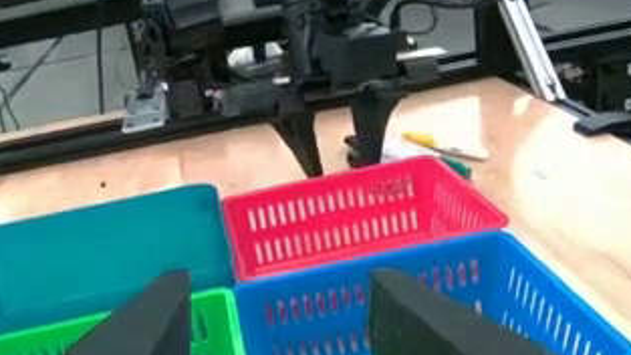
1. I want the one farther from the camera, point (363, 61) or point (202, 79).
Point (202, 79)
2. Find out if point (319, 214) is farther than 30 cm from the camera
True or false?
True
3. From the camera, how far is point (343, 222)?
Around 46.7 cm
